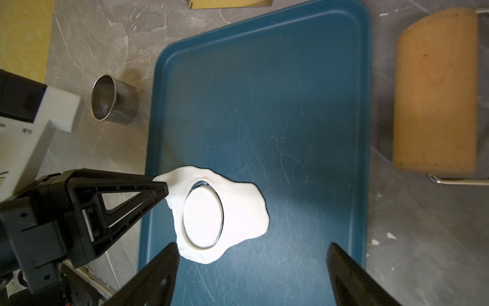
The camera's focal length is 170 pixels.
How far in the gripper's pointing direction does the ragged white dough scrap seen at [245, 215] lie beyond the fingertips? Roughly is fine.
8 centimetres
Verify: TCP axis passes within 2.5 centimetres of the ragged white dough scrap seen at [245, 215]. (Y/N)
N
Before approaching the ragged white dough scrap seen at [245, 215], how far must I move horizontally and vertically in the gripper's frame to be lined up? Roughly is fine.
1 centimetre to the left / 5 centimetres down
